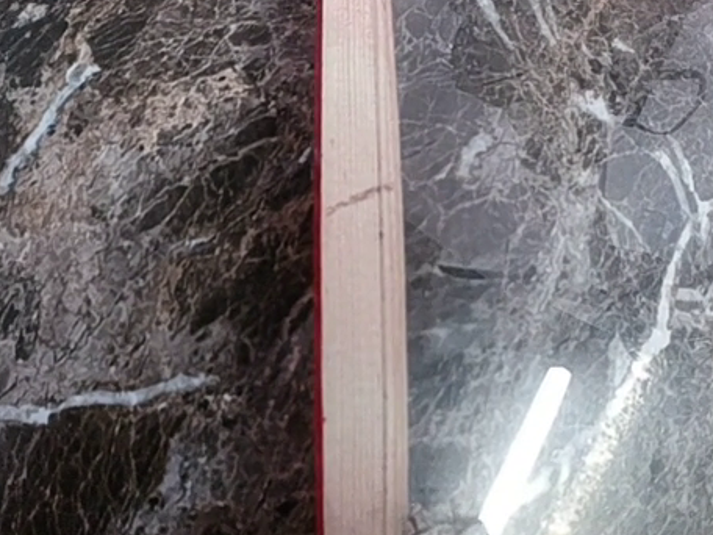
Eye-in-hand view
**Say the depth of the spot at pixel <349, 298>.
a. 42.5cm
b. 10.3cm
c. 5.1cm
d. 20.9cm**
b

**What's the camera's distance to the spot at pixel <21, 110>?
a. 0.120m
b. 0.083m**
a

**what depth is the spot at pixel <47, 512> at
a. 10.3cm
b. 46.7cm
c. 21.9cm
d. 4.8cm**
a

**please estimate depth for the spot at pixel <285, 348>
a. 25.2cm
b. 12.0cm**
b

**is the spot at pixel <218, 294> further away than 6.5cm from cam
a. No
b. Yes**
b

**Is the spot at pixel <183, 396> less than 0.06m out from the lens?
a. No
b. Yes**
a

